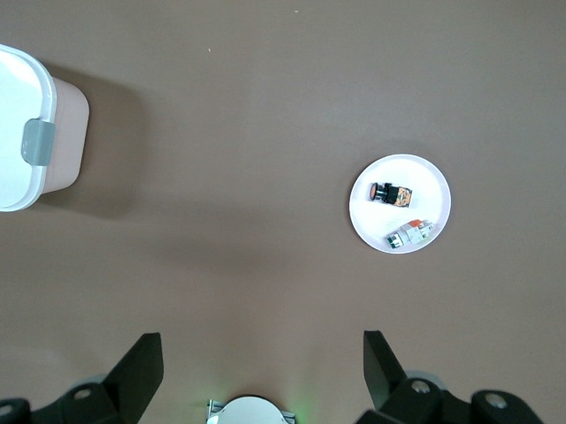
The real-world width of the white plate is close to 19 cm.
